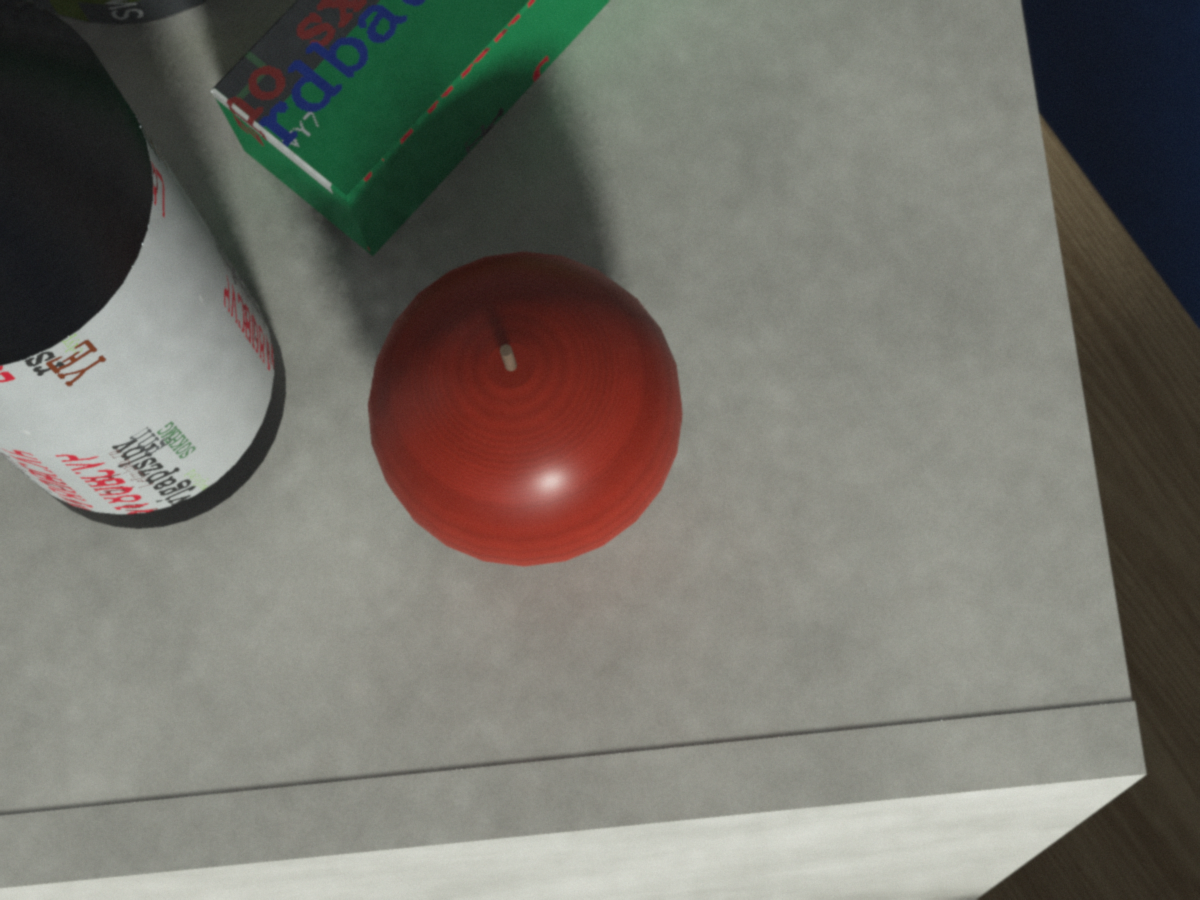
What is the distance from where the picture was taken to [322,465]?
20.75 inches

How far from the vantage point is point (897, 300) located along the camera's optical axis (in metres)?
0.529

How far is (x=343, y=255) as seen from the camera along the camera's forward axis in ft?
1.775

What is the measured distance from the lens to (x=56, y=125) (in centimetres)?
37.9

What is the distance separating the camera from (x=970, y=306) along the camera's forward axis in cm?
52.7

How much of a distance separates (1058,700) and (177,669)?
0.667ft

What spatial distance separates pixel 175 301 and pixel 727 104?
0.553 ft

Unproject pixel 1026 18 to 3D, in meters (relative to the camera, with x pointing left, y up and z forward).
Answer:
(-0.384, 0.389, 1.989)

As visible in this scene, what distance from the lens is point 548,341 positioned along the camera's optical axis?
0.465m

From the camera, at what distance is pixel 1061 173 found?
112.4 centimetres

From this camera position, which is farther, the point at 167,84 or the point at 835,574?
the point at 167,84

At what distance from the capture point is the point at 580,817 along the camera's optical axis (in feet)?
1.641

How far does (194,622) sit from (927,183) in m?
0.205

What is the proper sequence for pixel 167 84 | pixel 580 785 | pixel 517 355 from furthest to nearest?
1. pixel 167 84
2. pixel 580 785
3. pixel 517 355

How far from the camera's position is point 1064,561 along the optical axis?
0.509 metres

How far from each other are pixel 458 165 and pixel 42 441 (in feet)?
0.461

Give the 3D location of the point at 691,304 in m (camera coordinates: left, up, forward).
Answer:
(-0.022, 0.035, 0.532)

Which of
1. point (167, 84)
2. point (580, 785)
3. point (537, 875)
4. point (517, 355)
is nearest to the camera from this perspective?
point (517, 355)

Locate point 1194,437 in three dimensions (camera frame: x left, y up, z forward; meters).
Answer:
(-0.291, 0.006, 1.083)

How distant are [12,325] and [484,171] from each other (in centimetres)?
17.7

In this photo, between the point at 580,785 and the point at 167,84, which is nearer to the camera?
the point at 580,785

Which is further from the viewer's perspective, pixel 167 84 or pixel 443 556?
pixel 167 84

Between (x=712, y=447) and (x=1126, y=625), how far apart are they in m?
0.590
